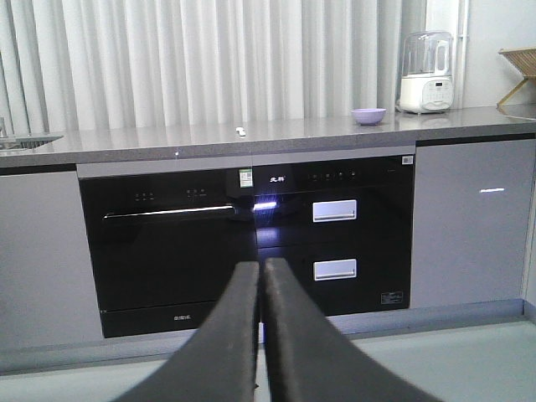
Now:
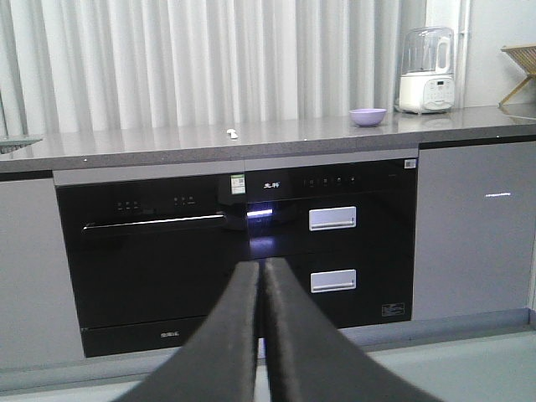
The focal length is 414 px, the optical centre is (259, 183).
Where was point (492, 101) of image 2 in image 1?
[491, 102]
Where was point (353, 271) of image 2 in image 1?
[354, 261]
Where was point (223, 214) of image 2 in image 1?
[232, 206]
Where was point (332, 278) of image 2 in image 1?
[333, 267]
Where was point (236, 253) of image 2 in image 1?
[243, 242]
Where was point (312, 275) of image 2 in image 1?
[315, 264]
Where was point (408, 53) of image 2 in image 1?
[408, 55]
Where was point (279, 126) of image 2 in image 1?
[285, 124]
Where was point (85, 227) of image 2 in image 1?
[105, 216]
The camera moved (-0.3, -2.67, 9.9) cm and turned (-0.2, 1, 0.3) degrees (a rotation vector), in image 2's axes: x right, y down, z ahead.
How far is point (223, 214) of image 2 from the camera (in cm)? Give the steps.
In image 1: (232, 206)
Lens distortion: small
Without the rotation = (232, 206) rotated by (0.2, -1, -0.3) degrees = (225, 205)
Shift in y = 205 - 214 = -9 px, too small to triangulate
Depth by eye: about 135.3 cm
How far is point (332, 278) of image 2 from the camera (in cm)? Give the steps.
In image 1: (333, 267)
Lens distortion: small
Without the rotation = (333, 267) rotated by (0.2, -1, -0.3) degrees = (326, 265)
Shift in y = 265 - 278 = -13 px
Pixels from centre = 265 - 183 = 82 px
Depth = (focal length * move down - pixels from centre * move ahead) / shift = (414 * (-2.67) - 82 * 9.9) / (-13) = (-1105.38 - 811.8) / (-13) = -1917.18 / (-13) = 147.5 cm
